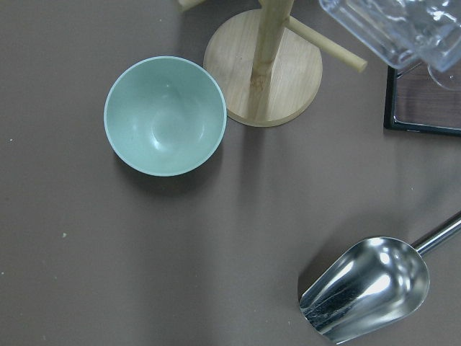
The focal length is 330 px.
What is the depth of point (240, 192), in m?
0.416
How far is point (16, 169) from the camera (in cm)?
41.7
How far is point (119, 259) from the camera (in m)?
0.409
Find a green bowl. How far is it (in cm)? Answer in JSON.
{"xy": [166, 113], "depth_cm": 41.1}
